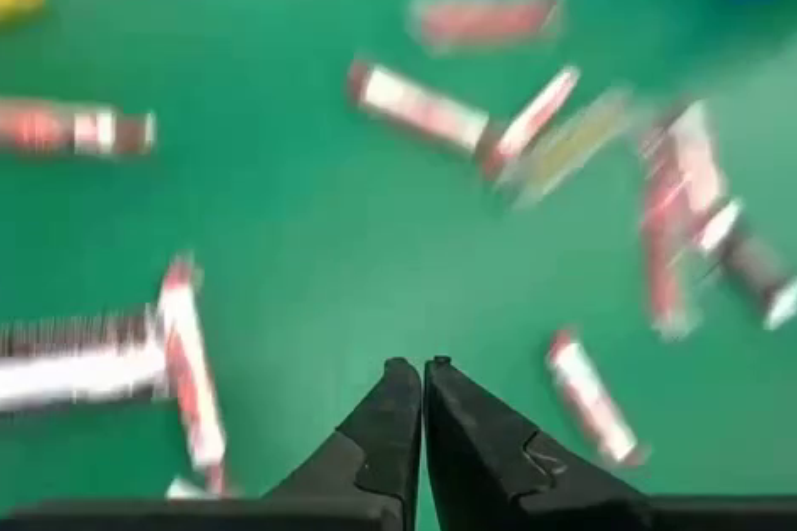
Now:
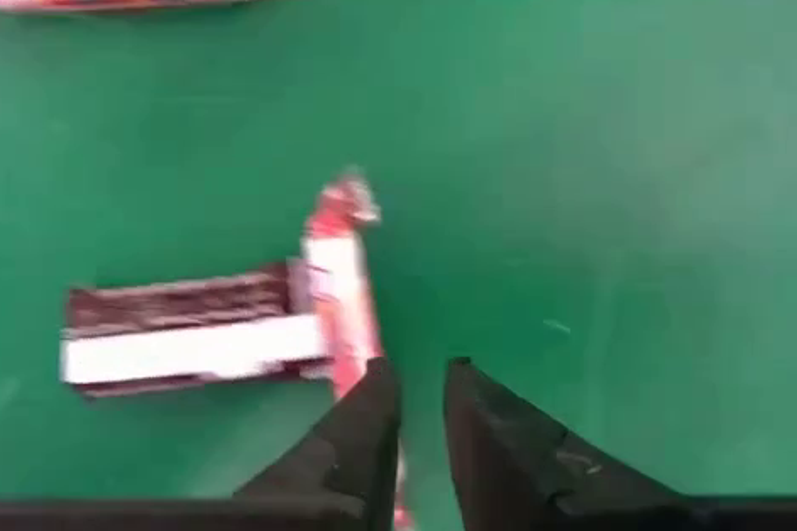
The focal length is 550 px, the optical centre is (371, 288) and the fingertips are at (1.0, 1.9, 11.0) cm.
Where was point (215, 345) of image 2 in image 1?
[85, 371]
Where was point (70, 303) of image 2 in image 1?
out of view
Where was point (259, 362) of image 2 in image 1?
[117, 388]
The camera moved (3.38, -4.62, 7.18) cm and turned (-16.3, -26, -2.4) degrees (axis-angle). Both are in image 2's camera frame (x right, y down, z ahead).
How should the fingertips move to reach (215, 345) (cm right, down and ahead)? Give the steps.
Same point in image 1: (85, 371)
Lens distortion: small
Without the rotation = (85, 371) rotated by (16.3, 26, 2.4) degrees = (358, 205)
Disparity in x = 358 − 215 = 143 px
Pixels from centre = 358 − 371 = -13 px
Depth = (focal length × move right − pixels from centre × move ahead) ÷ disparity = (550 × 3.38 − (-13) × 7.18) ÷ 143 = (1859 − (-93.34)) ÷ 143 = 1952.34 ÷ 143 = 13.7 cm
Right of the camera = (x − centre x) × depth ÷ focal length = (215 − 371) × 13.7 ÷ 550 = -3.9 cm
Down from the camera = (y − centre y) × depth ÷ focal length = (345 − 288) × 13.7 ÷ 550 = 1.4 cm
From the fingertips = (right, down, depth) − fingertips = (-3.9, 1.4, 13.7) − (1.0, 1.9, 11.0) = (-4.9, -0.5, 2.7) cm
Between the fingers? no
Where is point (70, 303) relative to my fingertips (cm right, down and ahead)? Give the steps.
Same point in image 1: out of view, so can't triangulate
Estimated depth ≈ 13.6 cm
Right of the camera = (x − centre x) × depth ÷ focal length = (70 − 371) × 13.6 ÷ 550 = -7.4 cm
Down from the camera = (y − centre y) × depth ÷ focal length = (303 − 288) × 13.6 ÷ 550 = 0.4 cm
From the fingertips = (right, down, depth) − fingertips = (-7.4, 0.4, 13.6) − (1.0, 1.9, 11.0) = (-8.4, -1.5, 2.6) cm
Between the fingers? no
